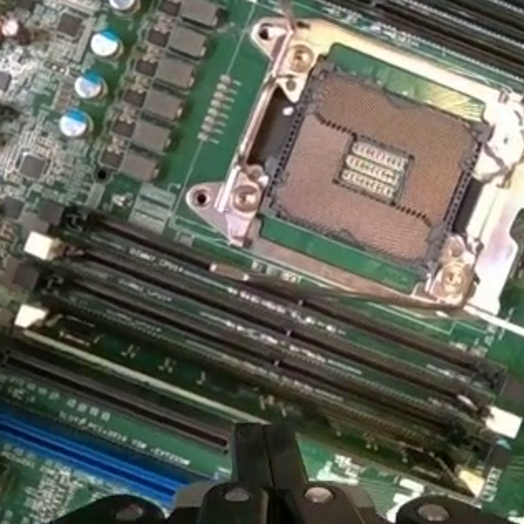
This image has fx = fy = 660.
Edge to edge, the CPU socket at pixel (408,181) spans 3.4 inches.
The photo places the CPU socket at pixel (408,181) at a depth of 8.1 inches.
